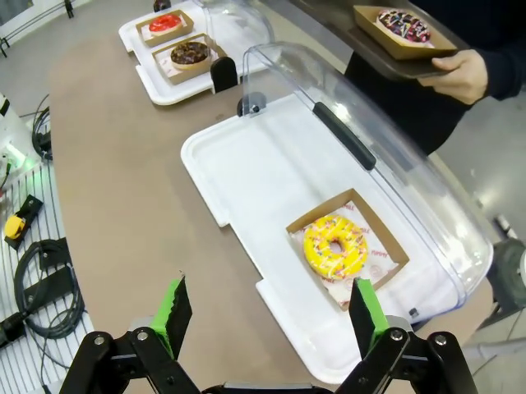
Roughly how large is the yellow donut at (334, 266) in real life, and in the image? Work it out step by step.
Physical size ≈ 8.9 cm
Edges: (322, 218), (347, 275)
Apparent size = √((347 − 322)² + (275 − 218)²) = 62 px
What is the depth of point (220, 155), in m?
0.507
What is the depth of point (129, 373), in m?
0.090
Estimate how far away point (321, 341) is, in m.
0.371
